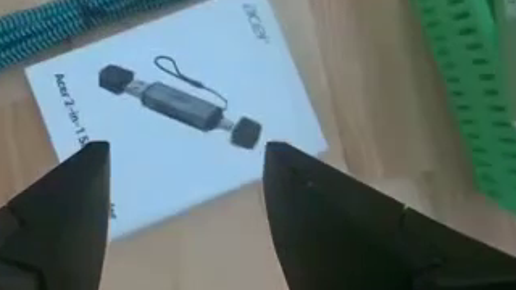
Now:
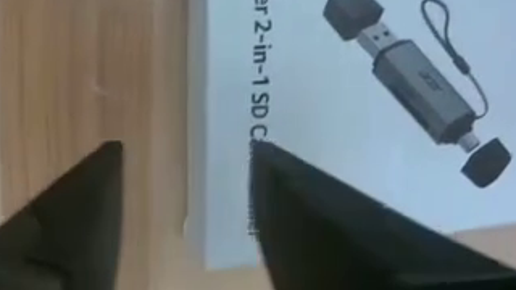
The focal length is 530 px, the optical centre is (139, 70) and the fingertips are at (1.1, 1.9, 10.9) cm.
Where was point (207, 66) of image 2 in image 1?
[47, 130]
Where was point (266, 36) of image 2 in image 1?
[73, 107]
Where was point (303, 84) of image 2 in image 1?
[103, 125]
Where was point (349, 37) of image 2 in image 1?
[120, 92]
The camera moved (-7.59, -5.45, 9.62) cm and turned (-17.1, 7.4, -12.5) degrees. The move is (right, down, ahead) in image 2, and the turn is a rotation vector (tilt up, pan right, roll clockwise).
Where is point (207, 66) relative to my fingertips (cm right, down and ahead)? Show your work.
Same point in image 1: (47, 130)
Lens distortion: small
Corrected for the turn = (47, 130) rotated by (17.1, -7.4, 12.5) degrees = (-21, -60)
Parallax in x = -21 − 207 = -228 px
Pixels from centre = -21 − 139 = -160 px
Depth = (focal length × move right − pixels from centre × move ahead) / parallax = (530 × (-7.59) − (-160) × 9.62) / (-228) = (-4022.7 − (-1539.2)) / (-228) = -2483.5 / (-228) = 10.9 cm
Right of the camera = (x − centre x) × depth / focal length = (207 − 139) × 10.9 / 530 = 1.4 cm
Down from the camera = (y − centre y) × depth / focal length = (66 − 70) × 10.9 / 530 = -0.1 cm
From the fingertips = (right, down, depth) − fingertips = (1.4, -0.1, 10.9) − (1.1, 1.9, 10.9) = (0.3, -2.0, 0.0) cm
If I closed now, would that point be between the fingertips? no
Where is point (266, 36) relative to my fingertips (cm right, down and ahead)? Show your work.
Same point in image 1: (73, 107)
Lens distortion: small
Corrected for the turn = (73, 107) rotated by (17.1, -7.4, 12.5) degrees = (10, -78)
Parallax in x = 10 − 266 = -256 px
Pixels from centre = 10 − 139 = -129 px
Depth = (focal length × move right − pixels from centre × move ahead) / parallax = (530 × (-7.59) − (-129) × 9.62) / (-256) = (-4022.7 − (-1240.98)) / (-256) = -2781.72 / (-256) = 10.9 cm
Right of the camera = (x − centre x) × depth / focal length = (266 − 139) × 10.9 / 530 = 2.6 cm
Down from the camera = (y − centre y) × depth / focal length = (36 − 70) × 10.9 / 530 = -0.7 cm
From the fingertips = (right, down, depth) − fingertips = (2.6, -0.7, 10.9) − (1.1, 1.9, 10.9) = (1.5, -2.6, 0.0) cm
If I closed now, would that point be between the fingertips? no
